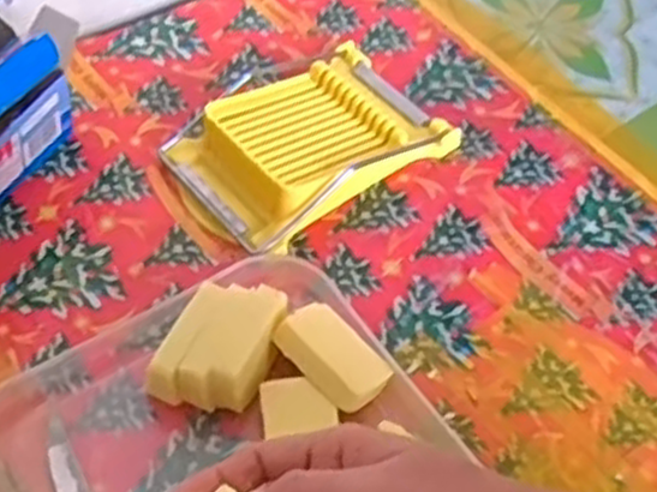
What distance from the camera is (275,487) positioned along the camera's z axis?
1.194ft

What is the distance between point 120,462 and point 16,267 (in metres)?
0.160

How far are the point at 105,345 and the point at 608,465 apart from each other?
0.314m

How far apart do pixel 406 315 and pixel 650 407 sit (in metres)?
0.159

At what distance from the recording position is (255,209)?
0.638 m

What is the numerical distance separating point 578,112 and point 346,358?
300mm

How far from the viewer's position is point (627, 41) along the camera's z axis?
76.5cm

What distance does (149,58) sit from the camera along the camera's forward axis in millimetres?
718

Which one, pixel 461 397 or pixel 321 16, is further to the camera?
pixel 321 16

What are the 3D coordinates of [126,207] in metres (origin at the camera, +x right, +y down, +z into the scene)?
(-0.141, -0.027, 0.634)

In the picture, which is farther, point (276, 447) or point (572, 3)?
point (572, 3)

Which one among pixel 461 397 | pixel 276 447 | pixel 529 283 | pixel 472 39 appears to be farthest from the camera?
pixel 472 39

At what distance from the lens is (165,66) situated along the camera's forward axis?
0.714 meters

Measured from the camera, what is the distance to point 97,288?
59.3 cm

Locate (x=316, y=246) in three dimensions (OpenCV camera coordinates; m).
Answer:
(-0.008, 0.000, 0.623)

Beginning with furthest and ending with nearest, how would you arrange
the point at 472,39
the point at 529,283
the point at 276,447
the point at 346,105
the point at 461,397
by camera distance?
the point at 472,39 → the point at 346,105 → the point at 529,283 → the point at 461,397 → the point at 276,447

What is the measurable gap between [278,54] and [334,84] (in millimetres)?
73

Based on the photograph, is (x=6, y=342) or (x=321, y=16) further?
(x=321, y=16)

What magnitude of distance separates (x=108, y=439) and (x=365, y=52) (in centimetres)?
37.7

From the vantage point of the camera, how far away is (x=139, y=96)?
0.693 metres

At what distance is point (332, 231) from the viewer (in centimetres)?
63.1

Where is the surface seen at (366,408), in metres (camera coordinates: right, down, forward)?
(0.023, 0.098, 0.548)

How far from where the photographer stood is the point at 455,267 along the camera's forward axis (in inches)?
24.30
